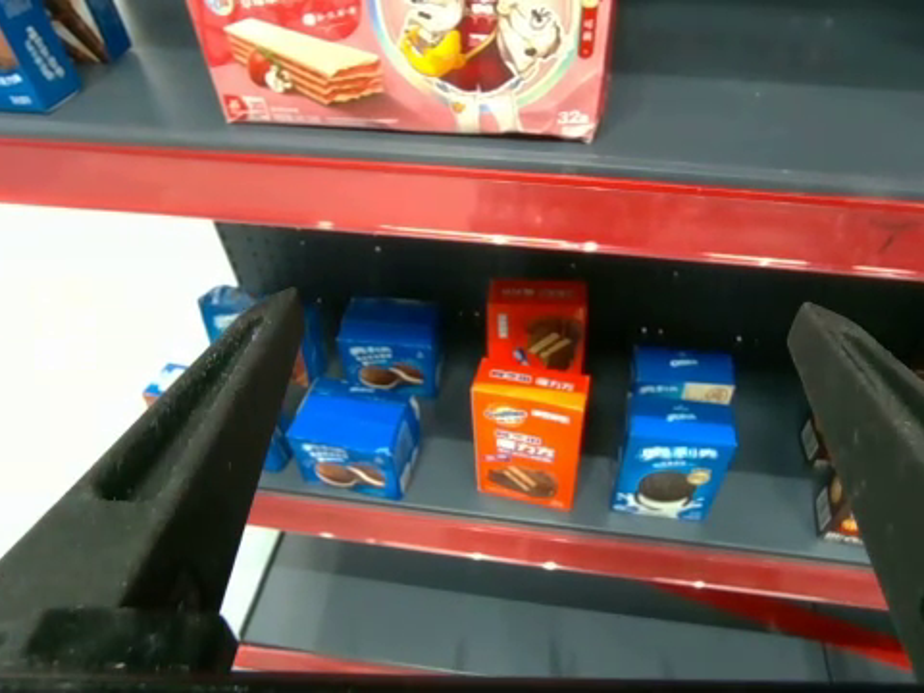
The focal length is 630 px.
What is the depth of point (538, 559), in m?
0.69
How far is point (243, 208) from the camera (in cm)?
37.7
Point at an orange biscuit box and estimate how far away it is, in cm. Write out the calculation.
Position in the image: (532, 420)
Opposite edges: (474, 427), (581, 441)
Span in the image = √((581 - 474)² + (441 - 427)²) = 108 px
Real span ≈ 10.2 cm
Depth = focal length × real span / span in the image = 630 × 10.2 / 108 = 59.5 cm
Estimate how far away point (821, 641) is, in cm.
97.0
